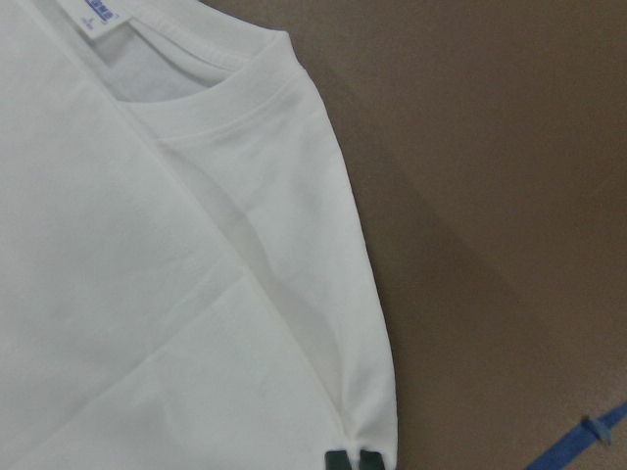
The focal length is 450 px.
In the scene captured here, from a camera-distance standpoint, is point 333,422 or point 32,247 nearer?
point 333,422

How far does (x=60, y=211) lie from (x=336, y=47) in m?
0.16

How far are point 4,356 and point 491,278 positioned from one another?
239 millimetres

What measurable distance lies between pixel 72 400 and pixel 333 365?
128 mm

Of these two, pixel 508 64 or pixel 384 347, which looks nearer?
pixel 384 347

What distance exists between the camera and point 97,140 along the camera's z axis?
0.753 feet

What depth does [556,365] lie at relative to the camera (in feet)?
0.67

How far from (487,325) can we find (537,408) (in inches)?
1.66

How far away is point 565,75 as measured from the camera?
0.22 meters

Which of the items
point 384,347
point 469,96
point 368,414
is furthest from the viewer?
point 469,96

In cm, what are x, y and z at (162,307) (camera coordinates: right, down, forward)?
(-7.5, 3.7, 22.3)

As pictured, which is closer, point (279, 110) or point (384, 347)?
point (384, 347)

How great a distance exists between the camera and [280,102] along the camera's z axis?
0.736ft

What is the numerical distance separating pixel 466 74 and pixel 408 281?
0.11 meters

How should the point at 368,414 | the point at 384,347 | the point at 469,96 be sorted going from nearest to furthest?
1. the point at 368,414
2. the point at 384,347
3. the point at 469,96

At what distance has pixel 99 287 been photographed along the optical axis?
22.4cm

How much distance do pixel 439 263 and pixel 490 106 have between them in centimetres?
8.1

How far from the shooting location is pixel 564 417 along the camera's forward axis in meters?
0.20

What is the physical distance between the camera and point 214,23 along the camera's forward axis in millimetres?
231

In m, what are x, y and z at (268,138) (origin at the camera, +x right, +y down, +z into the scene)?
(-0.022, -0.047, 0.222)

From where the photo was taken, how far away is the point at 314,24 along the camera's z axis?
0.23 metres

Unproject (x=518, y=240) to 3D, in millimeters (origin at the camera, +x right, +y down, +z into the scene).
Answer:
(96, 3, 213)

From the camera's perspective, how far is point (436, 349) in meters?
0.21
